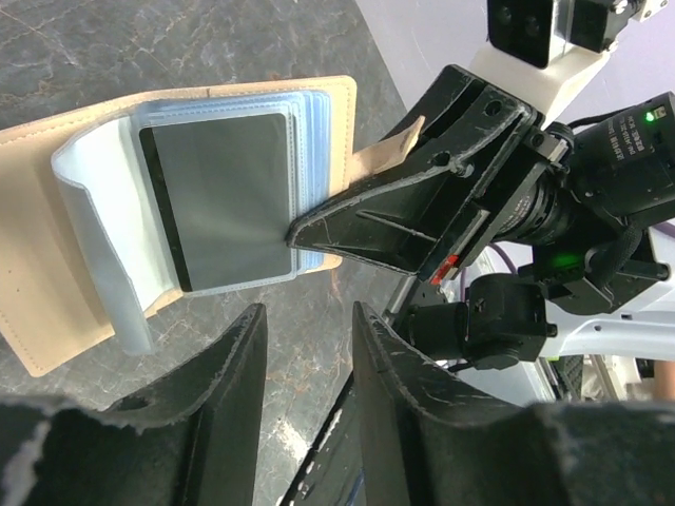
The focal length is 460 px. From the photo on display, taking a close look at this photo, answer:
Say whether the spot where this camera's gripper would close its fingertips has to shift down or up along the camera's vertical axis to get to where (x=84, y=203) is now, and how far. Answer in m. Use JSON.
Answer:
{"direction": "up", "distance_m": 0.035}

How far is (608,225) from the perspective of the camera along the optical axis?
285 millimetres

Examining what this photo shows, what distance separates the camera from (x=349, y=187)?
0.702ft

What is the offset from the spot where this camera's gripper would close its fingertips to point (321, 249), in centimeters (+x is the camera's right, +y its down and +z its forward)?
(0.2, -2.1, 7.0)

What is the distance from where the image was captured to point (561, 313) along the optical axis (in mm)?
421

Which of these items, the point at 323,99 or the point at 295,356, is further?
the point at 295,356

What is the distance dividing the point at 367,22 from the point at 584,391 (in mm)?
1125

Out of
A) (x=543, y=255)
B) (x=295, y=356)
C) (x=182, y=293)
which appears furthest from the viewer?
(x=295, y=356)

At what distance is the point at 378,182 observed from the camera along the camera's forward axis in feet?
0.700

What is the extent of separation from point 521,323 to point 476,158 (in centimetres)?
25.0

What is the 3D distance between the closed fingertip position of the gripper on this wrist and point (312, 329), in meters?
0.262

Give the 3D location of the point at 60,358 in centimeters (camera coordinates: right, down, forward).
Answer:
(-11.5, 4.4, 18.3)

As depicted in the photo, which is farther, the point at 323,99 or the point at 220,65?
the point at 220,65

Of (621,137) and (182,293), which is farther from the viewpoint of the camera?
(621,137)

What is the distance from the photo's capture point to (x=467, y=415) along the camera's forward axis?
0.210 feet

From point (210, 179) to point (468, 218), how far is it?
0.129m

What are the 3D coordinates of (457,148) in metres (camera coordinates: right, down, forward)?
(0.055, -0.049, 0.215)

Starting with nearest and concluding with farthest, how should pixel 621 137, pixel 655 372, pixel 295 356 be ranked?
1. pixel 621 137
2. pixel 295 356
3. pixel 655 372

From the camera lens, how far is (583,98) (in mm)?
597

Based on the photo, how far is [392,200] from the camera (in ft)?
0.737

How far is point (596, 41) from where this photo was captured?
0.210 metres

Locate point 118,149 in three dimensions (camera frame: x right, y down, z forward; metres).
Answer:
(-0.076, -0.036, 0.155)

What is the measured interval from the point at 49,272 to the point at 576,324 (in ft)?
1.345

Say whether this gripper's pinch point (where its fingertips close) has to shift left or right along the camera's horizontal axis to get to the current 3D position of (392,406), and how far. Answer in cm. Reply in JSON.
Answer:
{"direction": "right", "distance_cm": 1.8}

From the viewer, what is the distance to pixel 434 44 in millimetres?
636

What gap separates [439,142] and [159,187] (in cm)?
13.0

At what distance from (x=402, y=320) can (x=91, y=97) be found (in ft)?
1.210
